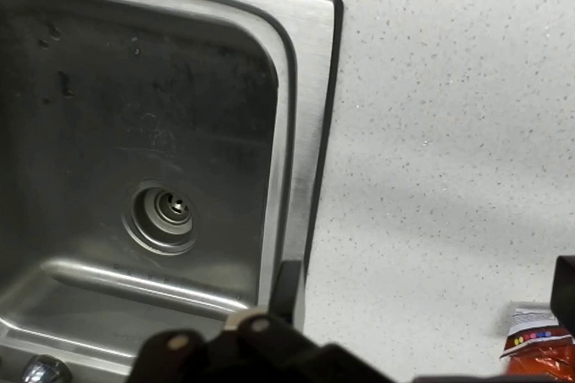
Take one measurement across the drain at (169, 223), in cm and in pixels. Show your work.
Actual size: about 9.9 cm
Opposite edges: (131, 205), (195, 236)
Apparent size = sqrt((195 - 131)^2 + (236 - 205)^2) = 71 px
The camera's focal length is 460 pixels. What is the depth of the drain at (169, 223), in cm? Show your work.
Depth = focal length * actual size / apparent size = 460 * 9.9 / 71 = 64.1 cm
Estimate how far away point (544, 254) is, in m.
0.44
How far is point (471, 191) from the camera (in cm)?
41.7
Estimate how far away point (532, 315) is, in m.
0.43
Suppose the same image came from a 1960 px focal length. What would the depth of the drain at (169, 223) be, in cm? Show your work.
Depth = focal length * actual size / apparent size = 1960 * 9.9 / 71 = 273.3 cm
